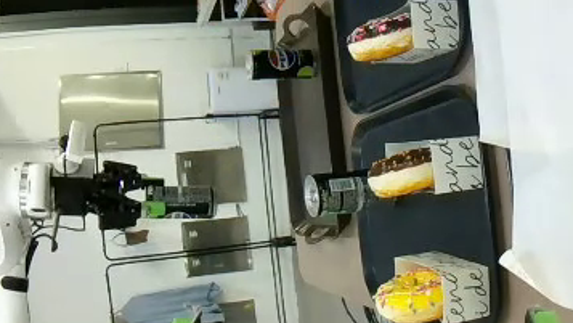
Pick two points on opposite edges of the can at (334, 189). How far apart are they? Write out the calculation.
Real span: about 5.0 cm
Opposite edges: (334, 174), (336, 214)
Apparent span = sqrt((336 - 334)^2 + (214 - 174)^2) = 40 px
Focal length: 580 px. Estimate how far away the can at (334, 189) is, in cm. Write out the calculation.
Depth = focal length * real span / apparent span = 580 * 5.0 / 40 = 72.5 cm
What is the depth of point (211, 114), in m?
4.33
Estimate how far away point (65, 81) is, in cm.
406.1
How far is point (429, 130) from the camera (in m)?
0.66
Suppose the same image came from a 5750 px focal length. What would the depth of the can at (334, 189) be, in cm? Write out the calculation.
Depth = focal length * real span / apparent span = 5750 * 5.0 / 40 = 718.8 cm
